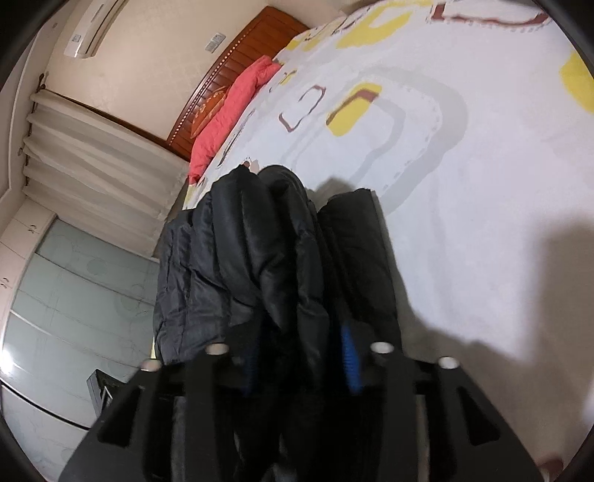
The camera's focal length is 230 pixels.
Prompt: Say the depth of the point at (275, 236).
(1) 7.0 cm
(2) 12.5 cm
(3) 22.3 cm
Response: 2

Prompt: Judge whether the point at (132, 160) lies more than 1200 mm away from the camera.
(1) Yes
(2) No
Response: 1

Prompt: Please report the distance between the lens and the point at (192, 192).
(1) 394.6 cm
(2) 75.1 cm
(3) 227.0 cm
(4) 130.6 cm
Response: 4

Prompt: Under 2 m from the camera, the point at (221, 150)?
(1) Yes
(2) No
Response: 1

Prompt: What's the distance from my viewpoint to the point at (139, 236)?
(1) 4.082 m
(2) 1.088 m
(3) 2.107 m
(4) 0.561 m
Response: 3

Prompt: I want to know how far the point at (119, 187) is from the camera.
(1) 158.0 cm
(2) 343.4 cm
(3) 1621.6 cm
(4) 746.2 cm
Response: 1

